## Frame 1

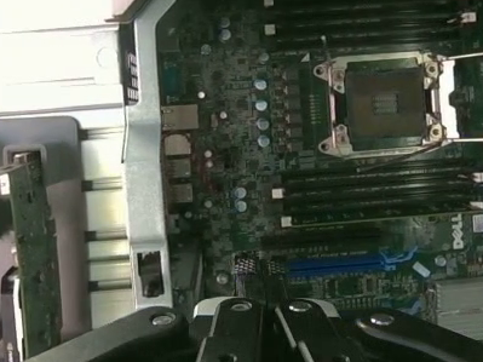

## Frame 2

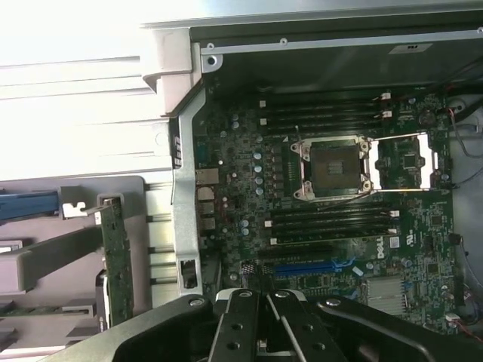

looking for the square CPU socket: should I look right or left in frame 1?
Right.
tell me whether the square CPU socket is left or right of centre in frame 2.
Right.
